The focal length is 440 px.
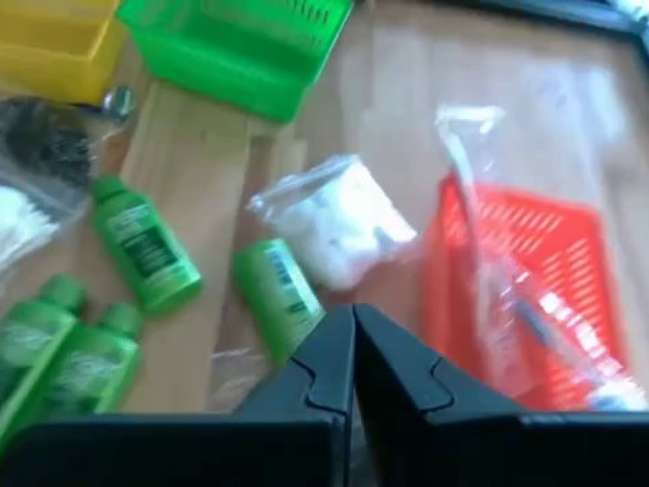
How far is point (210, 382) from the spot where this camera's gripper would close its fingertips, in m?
0.17

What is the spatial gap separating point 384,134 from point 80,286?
0.26 metres

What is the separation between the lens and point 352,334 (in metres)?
0.09

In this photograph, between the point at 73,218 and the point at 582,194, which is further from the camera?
the point at 582,194

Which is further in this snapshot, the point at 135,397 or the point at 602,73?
the point at 602,73

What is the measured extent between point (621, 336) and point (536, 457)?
0.884ft

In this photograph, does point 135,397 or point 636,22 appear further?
point 636,22

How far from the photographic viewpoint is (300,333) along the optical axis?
247mm

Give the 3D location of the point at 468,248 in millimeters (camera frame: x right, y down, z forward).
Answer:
(92, 3, 280)

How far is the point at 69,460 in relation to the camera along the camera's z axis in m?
0.03

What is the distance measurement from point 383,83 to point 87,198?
10.54 inches

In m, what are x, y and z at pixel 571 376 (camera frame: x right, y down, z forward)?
(0.142, 0.077, 0.252)

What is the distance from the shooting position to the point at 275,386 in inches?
2.53

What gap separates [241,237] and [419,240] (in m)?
0.13

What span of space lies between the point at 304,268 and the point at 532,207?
158 millimetres

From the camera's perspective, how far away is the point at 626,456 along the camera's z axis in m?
0.04

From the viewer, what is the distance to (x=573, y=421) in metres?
0.04

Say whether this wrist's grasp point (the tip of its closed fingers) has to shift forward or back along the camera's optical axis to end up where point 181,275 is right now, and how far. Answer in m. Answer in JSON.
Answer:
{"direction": "forward", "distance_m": 0.149}

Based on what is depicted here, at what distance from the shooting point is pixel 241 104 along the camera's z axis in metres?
0.35

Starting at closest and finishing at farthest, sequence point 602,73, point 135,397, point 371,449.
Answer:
point 371,449
point 135,397
point 602,73

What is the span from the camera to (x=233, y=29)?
0.39m

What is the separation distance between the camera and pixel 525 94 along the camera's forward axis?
0.43m

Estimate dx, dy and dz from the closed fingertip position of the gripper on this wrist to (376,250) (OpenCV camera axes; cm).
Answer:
(2.6, -1.3, 18.4)

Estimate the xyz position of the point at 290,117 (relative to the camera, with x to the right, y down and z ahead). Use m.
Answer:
(-0.028, -0.101, 0.347)

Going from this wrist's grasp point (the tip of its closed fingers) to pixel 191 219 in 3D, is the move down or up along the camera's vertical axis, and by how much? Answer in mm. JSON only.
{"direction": "up", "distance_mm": 35}

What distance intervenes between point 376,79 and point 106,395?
0.33 m

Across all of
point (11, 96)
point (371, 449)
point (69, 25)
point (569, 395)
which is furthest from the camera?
point (69, 25)
